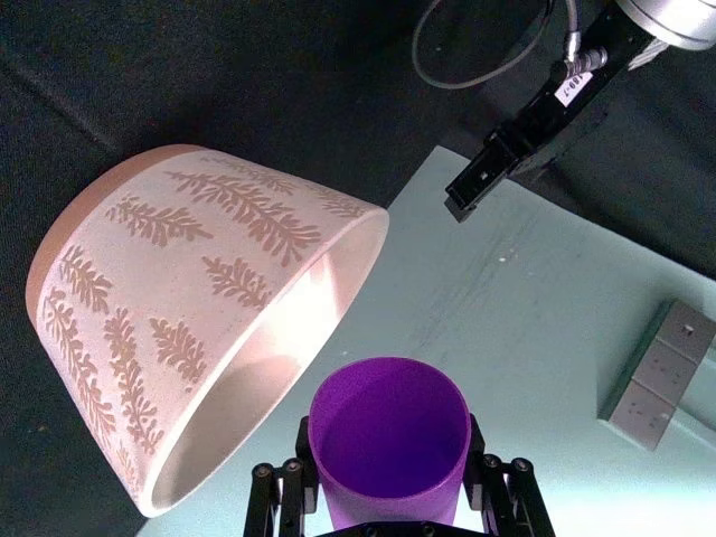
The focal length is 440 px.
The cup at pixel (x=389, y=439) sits 167 mm from the camera.
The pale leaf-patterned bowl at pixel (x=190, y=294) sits 112 mm from the camera.
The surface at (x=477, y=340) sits 811 mm from the camera.
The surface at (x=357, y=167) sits 365 mm from the camera.
